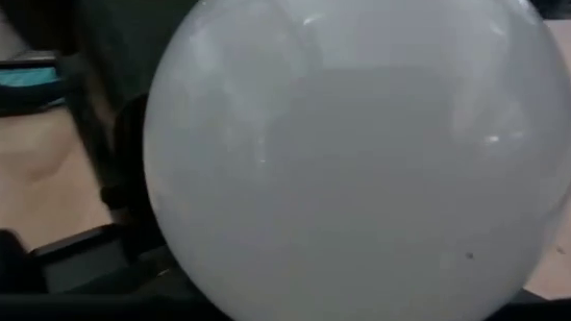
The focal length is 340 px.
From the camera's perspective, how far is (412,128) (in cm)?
4.8

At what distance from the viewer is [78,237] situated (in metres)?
0.102

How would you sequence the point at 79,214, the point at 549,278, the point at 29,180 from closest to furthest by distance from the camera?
the point at 549,278
the point at 79,214
the point at 29,180

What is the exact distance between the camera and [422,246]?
0.048 metres

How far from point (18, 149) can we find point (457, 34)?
404mm

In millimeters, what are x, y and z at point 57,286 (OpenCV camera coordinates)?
(-64, 35, 91)

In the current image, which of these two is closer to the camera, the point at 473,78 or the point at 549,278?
the point at 473,78

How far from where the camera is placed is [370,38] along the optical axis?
0.163 ft

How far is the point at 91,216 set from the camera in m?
0.241

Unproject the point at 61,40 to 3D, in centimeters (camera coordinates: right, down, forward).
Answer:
(-8.6, -4.6, 12.7)

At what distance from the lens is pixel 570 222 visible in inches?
9.48

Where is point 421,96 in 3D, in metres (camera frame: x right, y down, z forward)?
(0.019, -0.009, 0.048)

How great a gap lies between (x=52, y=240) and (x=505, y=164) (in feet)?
0.847

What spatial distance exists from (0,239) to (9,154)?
303mm

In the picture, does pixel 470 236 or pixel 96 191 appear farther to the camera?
pixel 96 191

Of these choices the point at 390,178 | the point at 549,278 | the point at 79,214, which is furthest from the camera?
the point at 79,214

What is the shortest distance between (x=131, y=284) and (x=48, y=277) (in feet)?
0.078

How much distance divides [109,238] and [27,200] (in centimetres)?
21.2

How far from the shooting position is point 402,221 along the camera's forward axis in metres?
0.048

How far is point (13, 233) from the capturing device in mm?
92

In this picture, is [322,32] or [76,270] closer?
[322,32]

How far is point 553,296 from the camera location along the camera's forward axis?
186 millimetres
